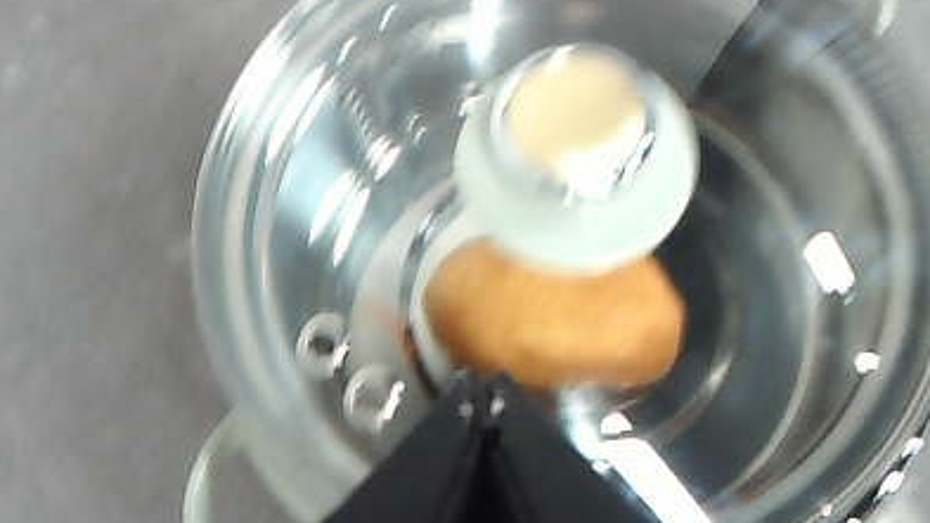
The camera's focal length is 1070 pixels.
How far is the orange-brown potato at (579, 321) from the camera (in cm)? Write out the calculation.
True span: about 9.0 cm
Opposite edges: (425, 306), (682, 332)
Apparent span = sqrt((682 - 425)^2 + (332 - 306)^2) = 258 px
Distance = focal length * true span / apparent span = 1070 * 9.0 / 258 = 37.3 cm
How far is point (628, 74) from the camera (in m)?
0.30
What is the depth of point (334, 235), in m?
0.39
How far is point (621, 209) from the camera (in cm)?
31.0
